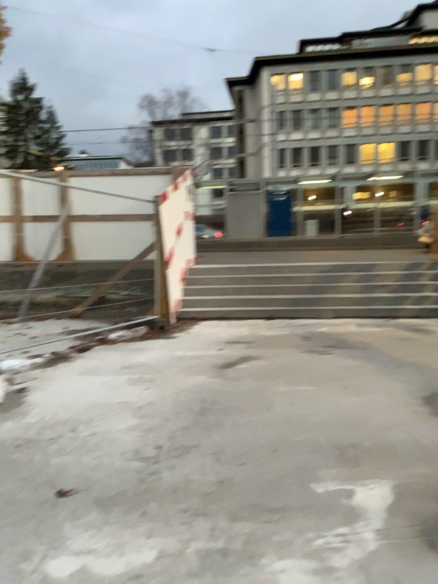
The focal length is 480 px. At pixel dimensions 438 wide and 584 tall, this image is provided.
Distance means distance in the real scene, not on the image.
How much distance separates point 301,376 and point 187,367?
117cm

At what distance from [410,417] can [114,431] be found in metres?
2.18

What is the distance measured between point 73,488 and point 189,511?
2.38 ft

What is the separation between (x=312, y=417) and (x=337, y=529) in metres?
1.32

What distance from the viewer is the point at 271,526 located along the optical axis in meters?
2.37

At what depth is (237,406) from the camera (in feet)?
12.8

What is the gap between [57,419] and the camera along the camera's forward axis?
3.75 meters

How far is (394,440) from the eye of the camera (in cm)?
323

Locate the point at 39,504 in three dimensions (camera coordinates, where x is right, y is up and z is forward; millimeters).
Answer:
(-971, -1184, 2627)

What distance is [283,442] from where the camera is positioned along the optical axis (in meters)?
3.26

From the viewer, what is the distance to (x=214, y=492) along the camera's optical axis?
2688 millimetres

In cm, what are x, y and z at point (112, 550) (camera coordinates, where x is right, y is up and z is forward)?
(-49, -122, 224)

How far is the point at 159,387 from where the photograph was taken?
14.4 feet

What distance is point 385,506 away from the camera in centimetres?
250

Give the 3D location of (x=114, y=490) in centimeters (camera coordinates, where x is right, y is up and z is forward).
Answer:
(-59, -116, 274)

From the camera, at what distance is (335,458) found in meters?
3.02
